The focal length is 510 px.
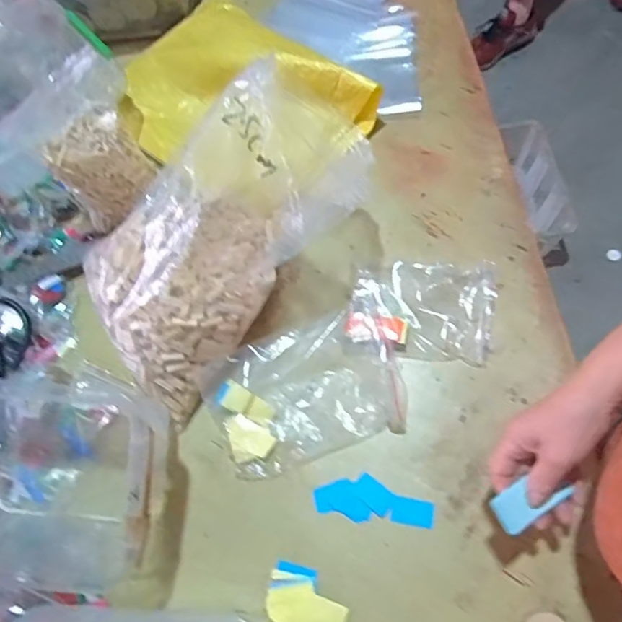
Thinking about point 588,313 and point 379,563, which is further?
point 588,313

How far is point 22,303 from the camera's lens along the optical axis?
2.239 ft

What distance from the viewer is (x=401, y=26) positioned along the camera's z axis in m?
0.79

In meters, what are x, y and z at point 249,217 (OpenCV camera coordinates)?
(-0.078, -0.119, 0.653)

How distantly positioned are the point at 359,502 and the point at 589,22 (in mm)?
1826

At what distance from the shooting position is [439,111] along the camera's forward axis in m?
0.73

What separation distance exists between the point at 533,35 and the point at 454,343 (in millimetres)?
1533

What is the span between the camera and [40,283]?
685mm

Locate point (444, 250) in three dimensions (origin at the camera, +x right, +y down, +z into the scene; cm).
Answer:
(17.0, -7.6, 65.2)

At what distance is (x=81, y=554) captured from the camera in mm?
578

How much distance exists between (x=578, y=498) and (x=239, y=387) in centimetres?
36.2

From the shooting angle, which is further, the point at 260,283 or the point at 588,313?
the point at 588,313

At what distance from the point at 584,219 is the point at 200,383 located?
1.23 meters

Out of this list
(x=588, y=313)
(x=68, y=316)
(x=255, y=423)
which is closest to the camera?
(x=255, y=423)

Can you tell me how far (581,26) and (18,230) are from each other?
180.8cm

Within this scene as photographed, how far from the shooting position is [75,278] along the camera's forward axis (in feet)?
2.33

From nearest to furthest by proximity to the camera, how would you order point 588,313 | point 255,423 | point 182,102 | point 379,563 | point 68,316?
1. point 379,563
2. point 255,423
3. point 68,316
4. point 182,102
5. point 588,313

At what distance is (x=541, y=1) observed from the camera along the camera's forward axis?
5.408 feet

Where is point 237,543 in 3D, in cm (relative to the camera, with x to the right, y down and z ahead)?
(-8.2, 25.9, 57.3)

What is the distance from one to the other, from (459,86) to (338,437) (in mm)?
528

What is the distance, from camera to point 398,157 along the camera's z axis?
0.71 m

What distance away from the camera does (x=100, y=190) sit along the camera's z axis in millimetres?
663

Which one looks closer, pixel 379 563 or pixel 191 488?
pixel 379 563
